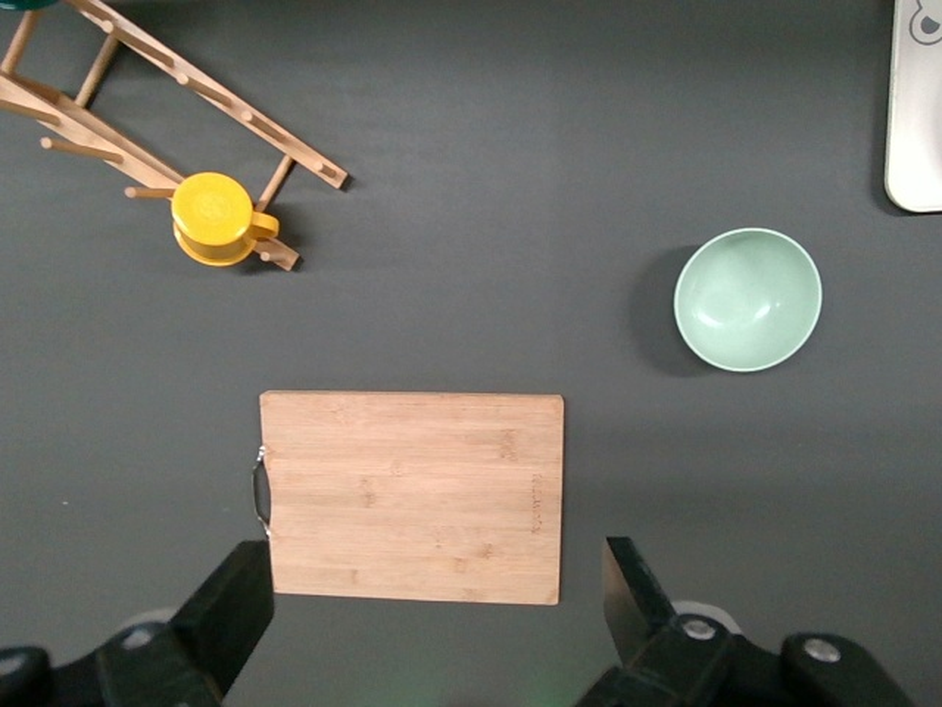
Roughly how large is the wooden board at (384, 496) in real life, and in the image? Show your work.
True size ~ 32.5 cm
Opposite edges: (271, 495), (561, 499)
Size in pixels = sqrt((561 - 271)**2 + (499 - 495)**2) = 290 px
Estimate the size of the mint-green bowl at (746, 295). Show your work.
True size ~ 13.3 cm
Opposite edges: (681, 333), (814, 267)
Size in pixels = sqrt((814 - 681)**2 + (333 - 267)**2) = 148 px
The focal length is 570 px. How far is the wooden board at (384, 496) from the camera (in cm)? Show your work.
Distance from the camera = focal length * true size / size in pixels = 570 * 32.5 / 290 = 63.9 cm
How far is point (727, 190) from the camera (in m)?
0.571
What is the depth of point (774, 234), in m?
0.526
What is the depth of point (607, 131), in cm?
57.1
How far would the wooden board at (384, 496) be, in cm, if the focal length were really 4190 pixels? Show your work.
Distance from the camera = focal length * true size / size in pixels = 4190 * 32.5 / 290 = 469.6 cm
